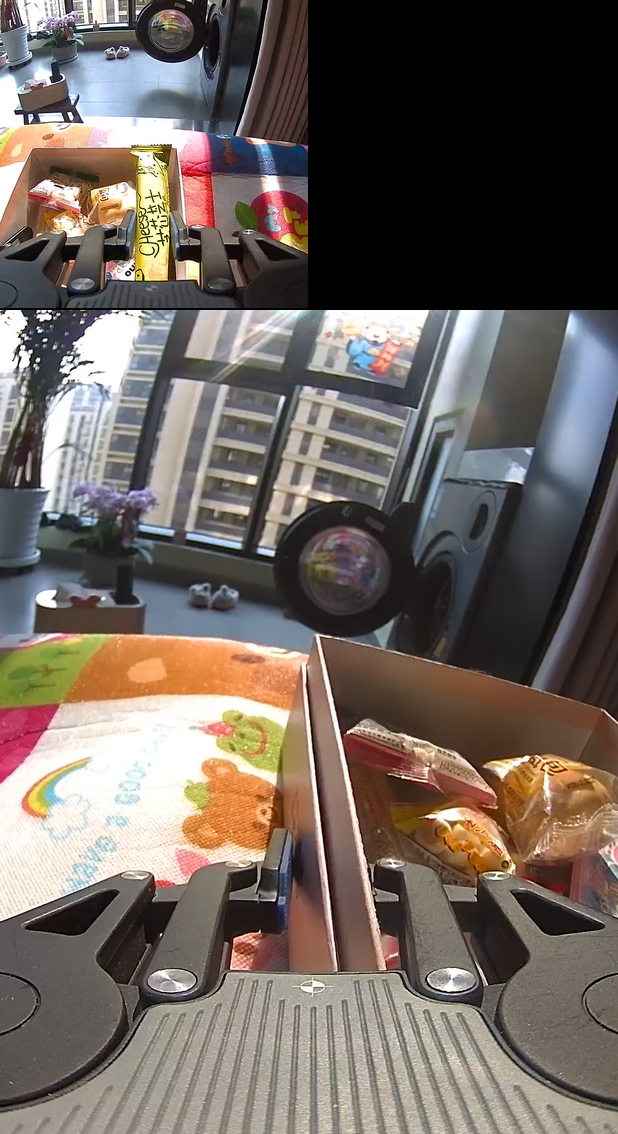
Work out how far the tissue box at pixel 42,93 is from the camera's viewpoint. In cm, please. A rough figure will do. It's roughly 95 cm from the lens.
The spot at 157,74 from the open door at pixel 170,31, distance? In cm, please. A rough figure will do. That's roughly 39 cm.
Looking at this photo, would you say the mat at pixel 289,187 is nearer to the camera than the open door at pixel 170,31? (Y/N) Y
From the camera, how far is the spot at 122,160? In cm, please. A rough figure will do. The depth is 29 cm.
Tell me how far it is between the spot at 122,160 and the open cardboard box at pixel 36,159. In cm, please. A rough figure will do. Around 12 cm.
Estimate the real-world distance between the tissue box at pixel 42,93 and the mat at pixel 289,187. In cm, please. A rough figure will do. About 101 cm apart.
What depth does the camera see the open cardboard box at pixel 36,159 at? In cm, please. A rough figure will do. 29 cm, roughly.
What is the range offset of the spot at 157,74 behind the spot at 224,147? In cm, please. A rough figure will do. Just about 141 cm.
